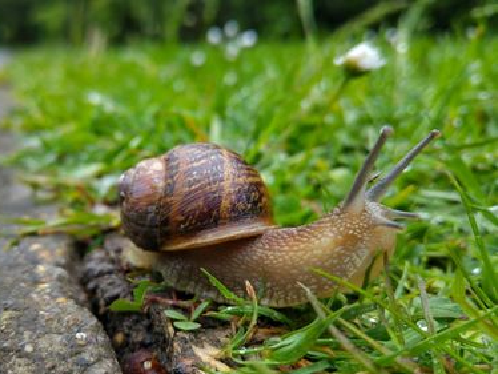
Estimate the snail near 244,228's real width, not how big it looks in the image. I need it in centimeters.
2.8
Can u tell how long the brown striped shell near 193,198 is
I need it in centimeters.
3.2
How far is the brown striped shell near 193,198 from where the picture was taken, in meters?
0.171
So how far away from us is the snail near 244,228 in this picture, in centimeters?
16.9
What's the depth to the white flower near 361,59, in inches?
9.2
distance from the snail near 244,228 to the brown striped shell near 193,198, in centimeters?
1.3
